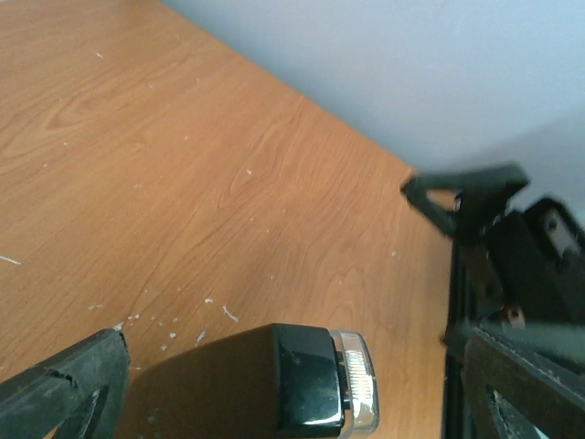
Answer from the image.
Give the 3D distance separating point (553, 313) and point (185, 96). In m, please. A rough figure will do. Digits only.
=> 0.47
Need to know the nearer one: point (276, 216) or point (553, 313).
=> point (553, 313)
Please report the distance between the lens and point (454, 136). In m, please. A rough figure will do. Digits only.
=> 0.62
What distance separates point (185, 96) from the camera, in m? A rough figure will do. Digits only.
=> 0.49
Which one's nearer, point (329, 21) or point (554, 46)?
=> point (554, 46)
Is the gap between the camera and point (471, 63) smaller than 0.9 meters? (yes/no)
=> yes
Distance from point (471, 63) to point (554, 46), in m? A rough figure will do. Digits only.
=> 0.10
